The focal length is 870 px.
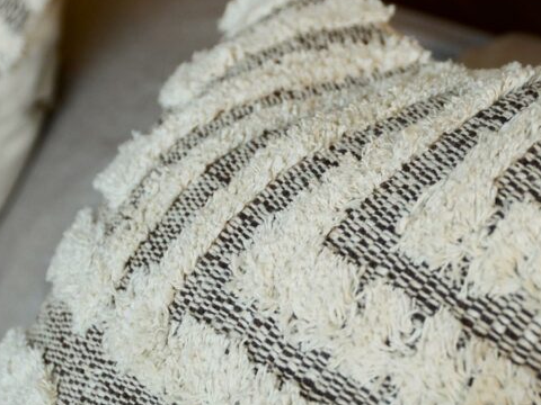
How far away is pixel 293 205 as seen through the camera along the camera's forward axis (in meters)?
0.45

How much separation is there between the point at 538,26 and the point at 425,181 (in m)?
0.53

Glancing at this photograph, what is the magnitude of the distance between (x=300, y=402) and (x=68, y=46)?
568 millimetres

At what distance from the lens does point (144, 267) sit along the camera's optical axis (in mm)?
497

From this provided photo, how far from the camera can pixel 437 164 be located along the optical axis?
1.37 feet

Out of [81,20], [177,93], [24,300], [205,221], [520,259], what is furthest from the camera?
[81,20]

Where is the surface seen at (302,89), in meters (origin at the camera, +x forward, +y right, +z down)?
(0.57, 0.02, -0.07)

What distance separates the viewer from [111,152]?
0.77 m

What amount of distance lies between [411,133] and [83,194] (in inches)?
14.9

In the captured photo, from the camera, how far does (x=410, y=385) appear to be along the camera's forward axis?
1.27 ft

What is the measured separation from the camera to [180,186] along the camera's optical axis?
0.52m

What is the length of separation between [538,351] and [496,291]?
0.03 meters

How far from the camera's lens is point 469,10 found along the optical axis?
0.93 metres

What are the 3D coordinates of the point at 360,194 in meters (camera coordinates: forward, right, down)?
(0.43, 0.04, 0.00)

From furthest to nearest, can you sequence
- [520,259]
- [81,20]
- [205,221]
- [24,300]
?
[81,20] > [24,300] > [205,221] > [520,259]

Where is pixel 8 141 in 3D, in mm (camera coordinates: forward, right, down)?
(794, -227, -54)

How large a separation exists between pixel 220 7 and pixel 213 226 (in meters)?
0.42

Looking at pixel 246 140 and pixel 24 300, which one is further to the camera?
pixel 24 300

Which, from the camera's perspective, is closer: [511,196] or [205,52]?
[511,196]

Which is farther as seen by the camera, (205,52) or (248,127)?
(205,52)

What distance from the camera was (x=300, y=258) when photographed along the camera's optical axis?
1.40 ft

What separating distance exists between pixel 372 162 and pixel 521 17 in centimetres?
52

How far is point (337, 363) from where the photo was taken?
0.41 metres
